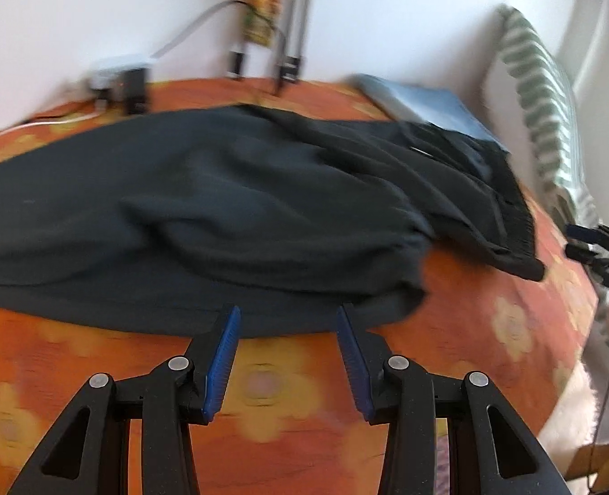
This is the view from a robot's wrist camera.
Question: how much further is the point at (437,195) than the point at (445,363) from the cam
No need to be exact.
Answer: The gap is 6 cm.

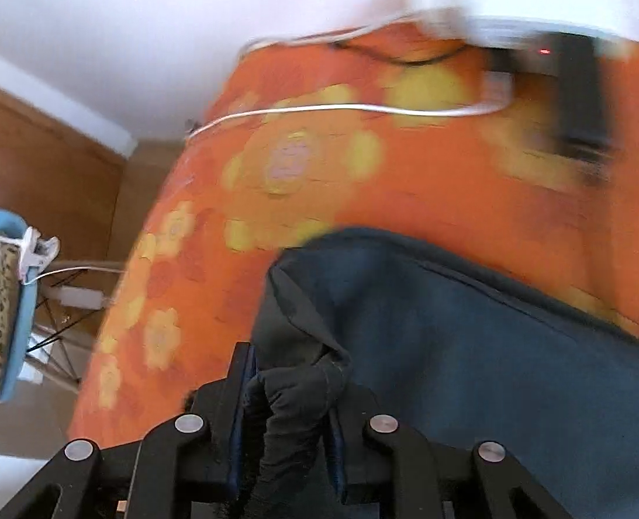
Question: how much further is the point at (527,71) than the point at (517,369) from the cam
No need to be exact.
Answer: The gap is 6 cm.

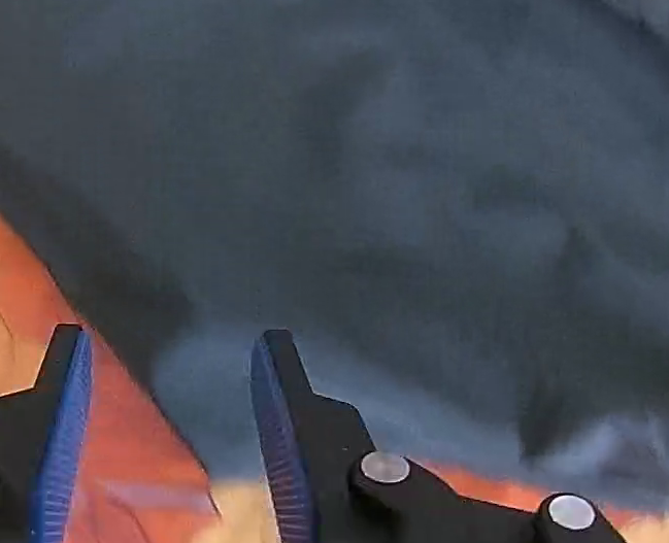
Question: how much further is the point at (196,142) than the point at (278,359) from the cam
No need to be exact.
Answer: The gap is 11 cm.

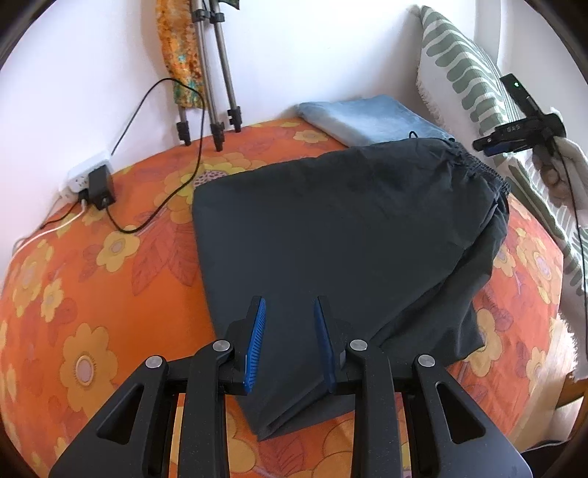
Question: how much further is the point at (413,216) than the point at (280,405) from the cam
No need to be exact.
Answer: The gap is 11 cm.

